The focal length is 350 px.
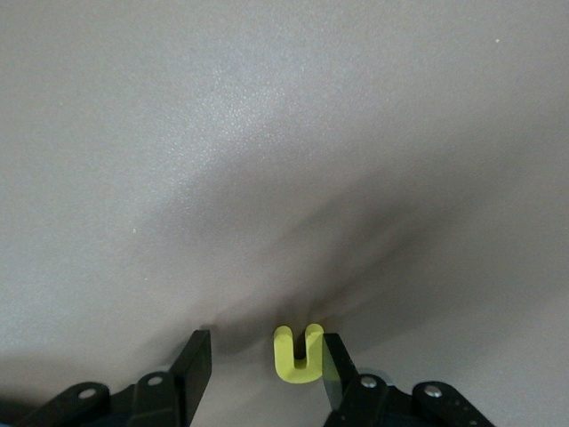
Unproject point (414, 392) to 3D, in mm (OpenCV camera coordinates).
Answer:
(39, 54, 105)

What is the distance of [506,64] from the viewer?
0.448 ft

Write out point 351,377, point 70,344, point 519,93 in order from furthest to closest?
point 70,344, point 519,93, point 351,377

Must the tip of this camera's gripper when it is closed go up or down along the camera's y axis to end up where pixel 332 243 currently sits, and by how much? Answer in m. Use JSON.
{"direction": "up", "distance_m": 0.051}

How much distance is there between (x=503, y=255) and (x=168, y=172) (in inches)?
5.87

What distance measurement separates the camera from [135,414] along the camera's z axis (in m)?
0.090

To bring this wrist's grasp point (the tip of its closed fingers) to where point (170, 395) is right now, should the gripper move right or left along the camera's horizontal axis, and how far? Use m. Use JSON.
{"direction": "left", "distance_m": 0.026}

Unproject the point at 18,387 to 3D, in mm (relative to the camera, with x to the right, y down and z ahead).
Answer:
(-128, 81, 163)

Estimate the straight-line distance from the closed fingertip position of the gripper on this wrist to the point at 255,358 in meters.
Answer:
0.008

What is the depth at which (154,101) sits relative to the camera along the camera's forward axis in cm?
14.1

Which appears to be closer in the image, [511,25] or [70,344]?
[511,25]

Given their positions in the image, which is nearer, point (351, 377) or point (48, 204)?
point (351, 377)

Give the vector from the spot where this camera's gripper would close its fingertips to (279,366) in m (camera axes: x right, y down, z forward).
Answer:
(0.007, 0.002, -0.016)

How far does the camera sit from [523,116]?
0.458ft

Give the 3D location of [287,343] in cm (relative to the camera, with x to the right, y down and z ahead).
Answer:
(0.0, 5.4, 14.8)

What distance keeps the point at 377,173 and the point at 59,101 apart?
13.5 cm

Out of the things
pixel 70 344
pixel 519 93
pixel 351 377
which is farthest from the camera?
pixel 70 344

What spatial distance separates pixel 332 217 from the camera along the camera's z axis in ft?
0.484

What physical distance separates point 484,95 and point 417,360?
0.390ft

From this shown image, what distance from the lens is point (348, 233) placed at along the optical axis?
149 millimetres

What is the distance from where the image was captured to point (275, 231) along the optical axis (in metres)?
0.149

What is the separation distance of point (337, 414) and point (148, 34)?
0.492 feet

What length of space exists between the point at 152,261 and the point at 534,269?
16.8 cm

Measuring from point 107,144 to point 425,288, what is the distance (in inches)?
5.92

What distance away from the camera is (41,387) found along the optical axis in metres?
0.163

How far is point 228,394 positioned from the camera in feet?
0.531
